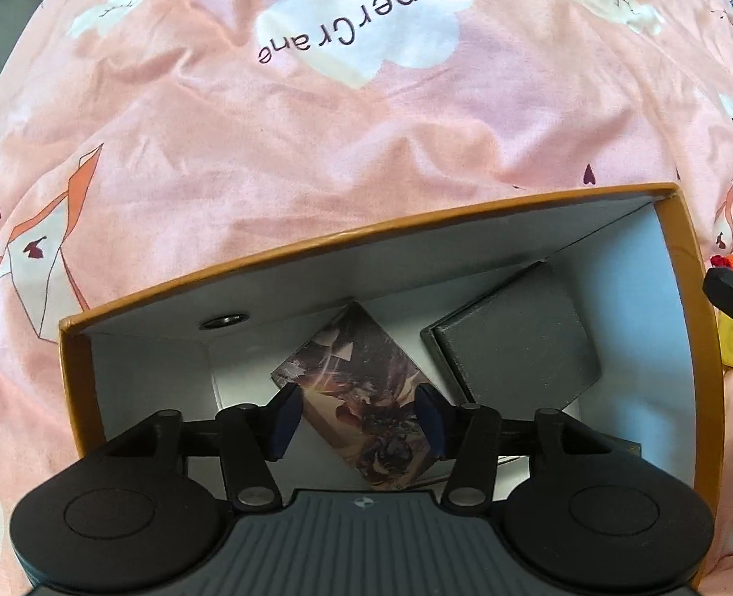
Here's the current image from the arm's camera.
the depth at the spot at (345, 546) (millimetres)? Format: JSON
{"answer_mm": 47}
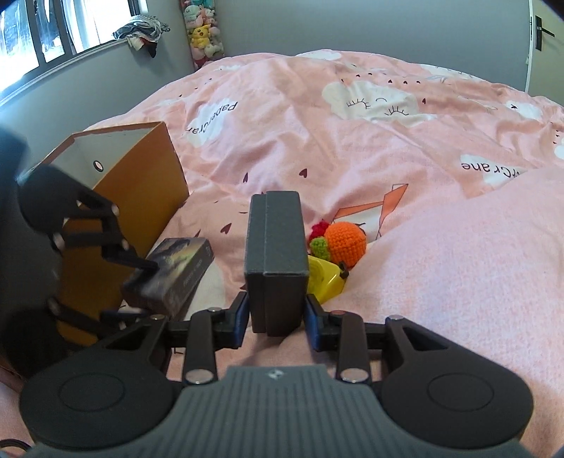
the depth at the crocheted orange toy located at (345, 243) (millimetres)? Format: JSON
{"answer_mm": 216}
